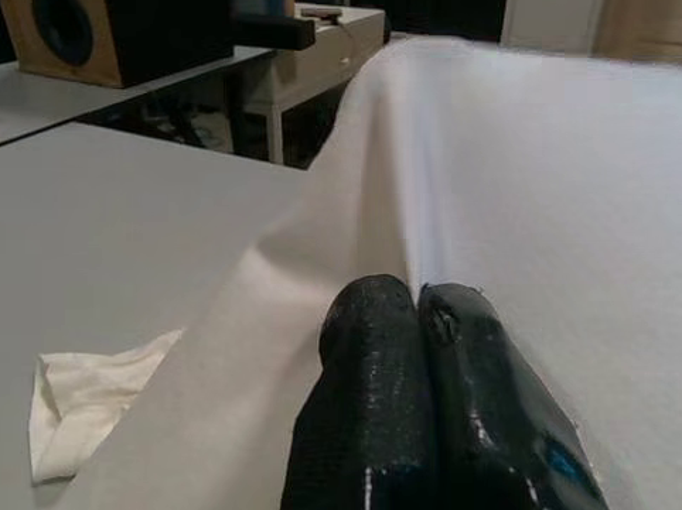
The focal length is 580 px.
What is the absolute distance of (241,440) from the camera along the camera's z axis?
115 mm

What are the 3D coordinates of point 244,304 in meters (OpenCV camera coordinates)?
(-0.021, 0.011, 0.127)

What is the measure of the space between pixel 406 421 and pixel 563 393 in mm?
35

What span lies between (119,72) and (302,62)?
1.415 ft

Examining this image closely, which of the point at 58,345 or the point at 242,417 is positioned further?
the point at 58,345

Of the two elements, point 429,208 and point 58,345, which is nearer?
point 429,208

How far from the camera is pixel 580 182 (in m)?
0.108

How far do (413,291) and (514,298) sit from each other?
0.76 inches

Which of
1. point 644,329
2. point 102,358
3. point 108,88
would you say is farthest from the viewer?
point 108,88

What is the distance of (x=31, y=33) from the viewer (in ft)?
2.882

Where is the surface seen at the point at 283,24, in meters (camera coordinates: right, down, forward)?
(-0.105, -0.425, 1.067)

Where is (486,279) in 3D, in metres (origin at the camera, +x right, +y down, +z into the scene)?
(0.026, 0.005, 0.102)

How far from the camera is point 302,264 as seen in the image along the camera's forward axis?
0.419 ft

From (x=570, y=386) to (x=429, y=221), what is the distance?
39 millimetres

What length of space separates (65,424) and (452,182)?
10.22 inches

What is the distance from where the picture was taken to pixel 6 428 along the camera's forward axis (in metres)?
0.305

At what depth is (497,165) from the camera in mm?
113

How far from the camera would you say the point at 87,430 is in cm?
28.7

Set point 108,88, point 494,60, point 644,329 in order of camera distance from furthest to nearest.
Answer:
1. point 108,88
2. point 494,60
3. point 644,329

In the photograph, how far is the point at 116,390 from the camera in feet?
1.019

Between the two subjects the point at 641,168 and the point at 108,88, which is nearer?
the point at 641,168

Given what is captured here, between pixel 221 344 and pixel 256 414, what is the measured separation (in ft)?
0.060

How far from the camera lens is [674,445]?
7.7 centimetres
